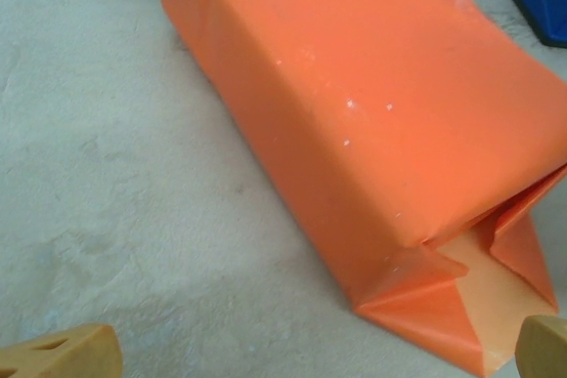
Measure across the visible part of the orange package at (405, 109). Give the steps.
True span ≈ 15.6 cm
Edge pixels: (278, 190), (512, 42)
Span in the image = √((512 − 278)² + (190 − 42)²) = 277 px
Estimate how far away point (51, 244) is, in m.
0.178
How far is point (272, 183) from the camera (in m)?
0.220
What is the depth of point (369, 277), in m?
0.169
